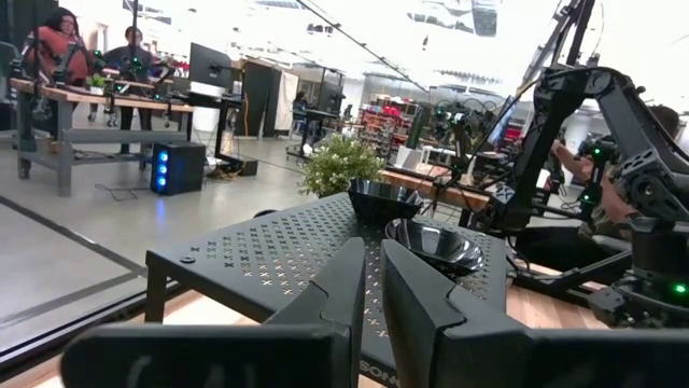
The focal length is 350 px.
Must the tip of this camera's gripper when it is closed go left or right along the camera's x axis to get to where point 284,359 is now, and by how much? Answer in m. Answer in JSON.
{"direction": "left", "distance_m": 0.016}

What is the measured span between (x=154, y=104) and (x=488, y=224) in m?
3.424

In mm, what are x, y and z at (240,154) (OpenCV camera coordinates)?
(-1557, -617, 5096)

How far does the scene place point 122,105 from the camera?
301.0cm

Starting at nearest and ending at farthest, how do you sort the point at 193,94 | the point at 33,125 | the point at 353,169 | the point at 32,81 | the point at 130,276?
the point at 353,169
the point at 130,276
the point at 32,81
the point at 33,125
the point at 193,94

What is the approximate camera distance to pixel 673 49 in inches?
147.45

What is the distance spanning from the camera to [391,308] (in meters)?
0.092

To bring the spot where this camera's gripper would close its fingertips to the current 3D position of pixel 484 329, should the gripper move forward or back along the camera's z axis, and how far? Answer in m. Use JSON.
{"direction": "back", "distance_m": 0.053}

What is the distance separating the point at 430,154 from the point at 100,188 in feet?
10.008

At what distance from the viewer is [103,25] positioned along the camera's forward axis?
10.984 ft

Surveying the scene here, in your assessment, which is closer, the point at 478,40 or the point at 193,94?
the point at 193,94

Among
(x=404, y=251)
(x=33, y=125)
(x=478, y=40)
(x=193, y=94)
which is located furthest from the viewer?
(x=478, y=40)

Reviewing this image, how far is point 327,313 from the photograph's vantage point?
0.062 m

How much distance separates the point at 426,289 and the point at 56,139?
386.1 cm

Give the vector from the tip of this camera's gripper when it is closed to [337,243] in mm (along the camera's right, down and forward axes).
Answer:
(-19, 23, 213)

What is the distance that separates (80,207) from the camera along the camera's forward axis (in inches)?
107.92

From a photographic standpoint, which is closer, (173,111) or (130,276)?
(130,276)

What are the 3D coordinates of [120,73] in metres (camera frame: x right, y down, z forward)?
(-2.097, -1.136, 3.186)

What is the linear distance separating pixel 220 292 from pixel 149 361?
0.634 ft

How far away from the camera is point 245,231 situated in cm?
30.5

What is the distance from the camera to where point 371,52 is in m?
5.057

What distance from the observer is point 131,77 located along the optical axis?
3.273 m

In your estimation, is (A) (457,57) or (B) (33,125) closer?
(B) (33,125)

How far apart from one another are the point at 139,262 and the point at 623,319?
2.371 meters

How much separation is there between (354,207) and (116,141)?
3522 millimetres

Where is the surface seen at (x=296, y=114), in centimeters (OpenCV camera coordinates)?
(-76.4, -124.1, 527.4)

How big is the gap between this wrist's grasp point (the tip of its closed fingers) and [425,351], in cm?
4.3
